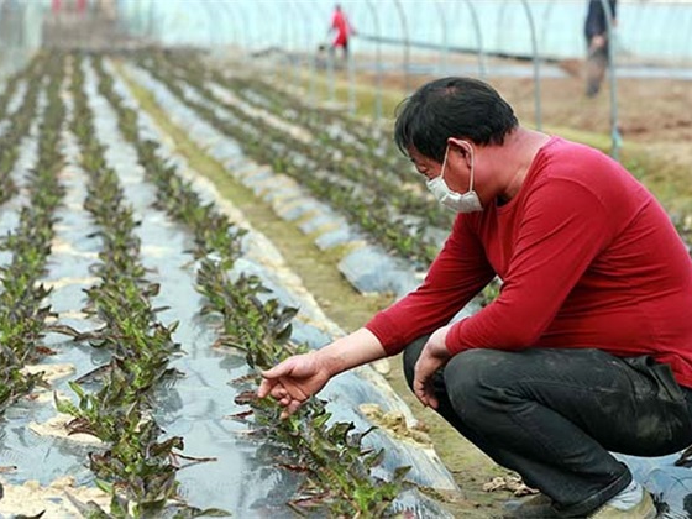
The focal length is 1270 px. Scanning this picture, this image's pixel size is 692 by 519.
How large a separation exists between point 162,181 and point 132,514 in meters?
6.76

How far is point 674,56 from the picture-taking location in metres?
26.1

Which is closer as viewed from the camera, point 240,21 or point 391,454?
point 391,454

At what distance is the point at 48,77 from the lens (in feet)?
78.0

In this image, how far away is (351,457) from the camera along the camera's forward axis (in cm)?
342

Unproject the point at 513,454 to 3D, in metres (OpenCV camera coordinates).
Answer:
(0.44, 0.51, 3.36)

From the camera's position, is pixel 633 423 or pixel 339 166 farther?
pixel 339 166

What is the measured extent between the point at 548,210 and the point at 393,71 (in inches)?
849

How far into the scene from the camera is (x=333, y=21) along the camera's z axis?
2320 centimetres

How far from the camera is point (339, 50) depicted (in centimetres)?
2917

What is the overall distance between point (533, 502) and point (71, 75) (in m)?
21.9

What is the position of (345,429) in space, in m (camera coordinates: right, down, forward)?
(0.00, 0.48, 3.61)

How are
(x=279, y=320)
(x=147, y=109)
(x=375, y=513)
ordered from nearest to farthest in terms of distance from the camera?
(x=375, y=513)
(x=279, y=320)
(x=147, y=109)

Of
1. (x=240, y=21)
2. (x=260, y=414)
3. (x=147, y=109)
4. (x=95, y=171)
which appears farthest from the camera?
(x=240, y=21)

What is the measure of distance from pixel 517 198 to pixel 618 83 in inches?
680

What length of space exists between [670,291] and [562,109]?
13648 millimetres

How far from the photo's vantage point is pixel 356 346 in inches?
139

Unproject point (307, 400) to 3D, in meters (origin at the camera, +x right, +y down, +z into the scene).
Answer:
(-0.11, 0.41, 3.67)

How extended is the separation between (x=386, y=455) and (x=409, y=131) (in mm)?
1113

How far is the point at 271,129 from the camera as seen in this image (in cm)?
1428

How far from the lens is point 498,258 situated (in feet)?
11.3

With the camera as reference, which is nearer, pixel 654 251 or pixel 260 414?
pixel 654 251

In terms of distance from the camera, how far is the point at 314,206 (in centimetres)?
939
